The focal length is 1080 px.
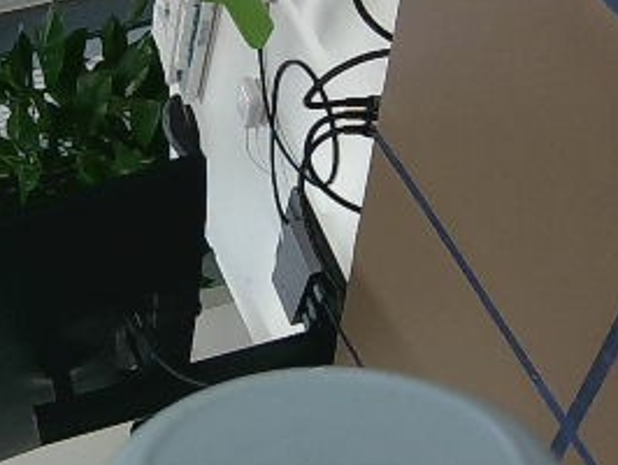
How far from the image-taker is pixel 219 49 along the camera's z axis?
4.248 ft

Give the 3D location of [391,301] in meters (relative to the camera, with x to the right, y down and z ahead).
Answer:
(0.060, 0.050, 0.803)

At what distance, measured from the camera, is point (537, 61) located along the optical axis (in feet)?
1.758

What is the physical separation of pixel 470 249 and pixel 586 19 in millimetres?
201

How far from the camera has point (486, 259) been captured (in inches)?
25.36

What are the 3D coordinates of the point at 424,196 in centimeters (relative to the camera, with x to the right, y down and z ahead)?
(7.3, -2.3, 70.3)

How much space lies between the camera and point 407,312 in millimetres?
780

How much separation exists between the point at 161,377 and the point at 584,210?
2.170 feet

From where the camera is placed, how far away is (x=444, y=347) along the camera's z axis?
73.7cm

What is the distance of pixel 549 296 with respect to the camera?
0.591 metres

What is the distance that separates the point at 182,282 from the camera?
106.6 cm

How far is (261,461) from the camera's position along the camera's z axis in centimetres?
12.9

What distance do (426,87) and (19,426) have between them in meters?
0.698

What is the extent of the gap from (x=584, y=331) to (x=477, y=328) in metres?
0.120

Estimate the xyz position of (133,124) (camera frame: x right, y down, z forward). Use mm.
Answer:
(-478, -294, 2910)

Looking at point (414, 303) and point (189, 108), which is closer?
point (414, 303)

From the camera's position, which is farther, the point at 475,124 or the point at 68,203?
the point at 68,203

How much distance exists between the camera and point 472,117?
61.4cm

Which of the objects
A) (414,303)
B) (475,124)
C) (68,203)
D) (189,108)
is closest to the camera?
(475,124)

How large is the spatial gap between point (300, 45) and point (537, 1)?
535mm

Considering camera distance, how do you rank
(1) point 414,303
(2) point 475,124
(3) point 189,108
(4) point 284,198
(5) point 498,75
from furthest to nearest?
(3) point 189,108, (4) point 284,198, (1) point 414,303, (2) point 475,124, (5) point 498,75

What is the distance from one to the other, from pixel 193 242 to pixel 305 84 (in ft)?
0.619

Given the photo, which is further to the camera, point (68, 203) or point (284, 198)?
point (284, 198)
